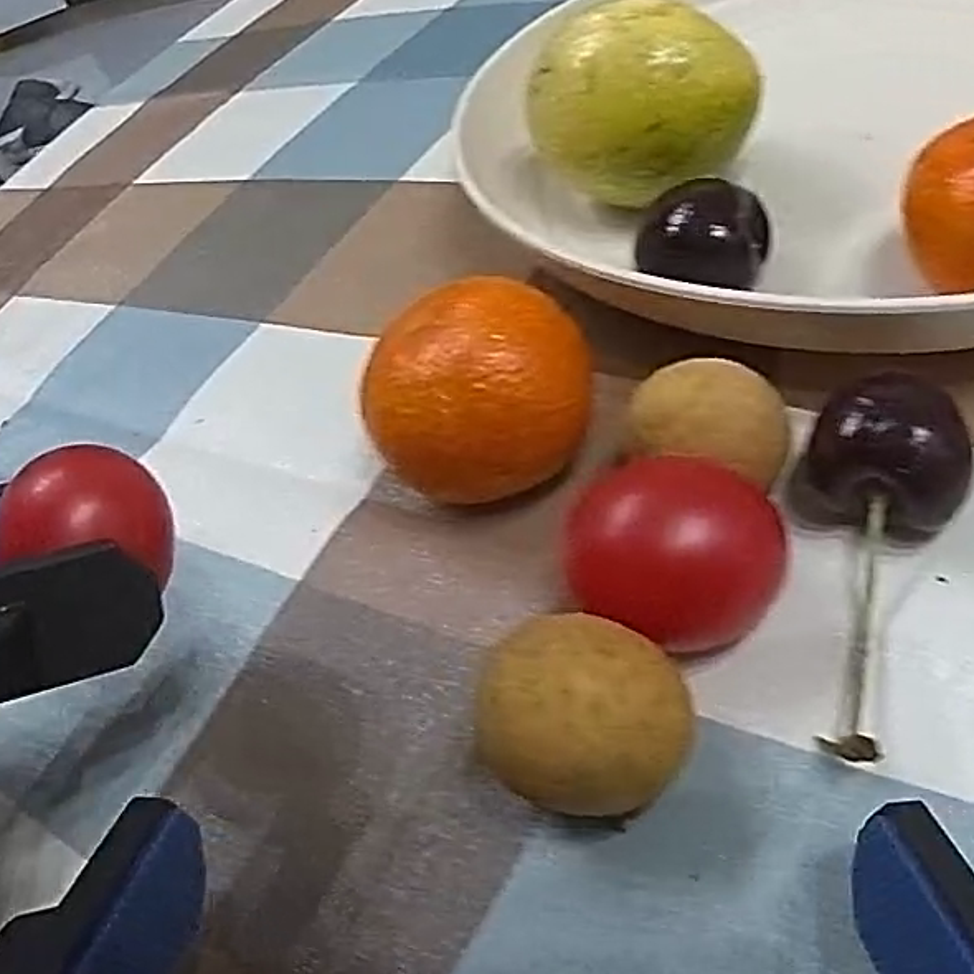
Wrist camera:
Would pushing the brown longan to the right, as seen from the camera, move it toward the stemmed cherry at (884, 446)? Format: JSON
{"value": "yes"}

Should I tell a person facing the camera to turn to their left from the stemmed cherry at (884, 446) to find the brown longan? Format: JSON
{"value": "no"}

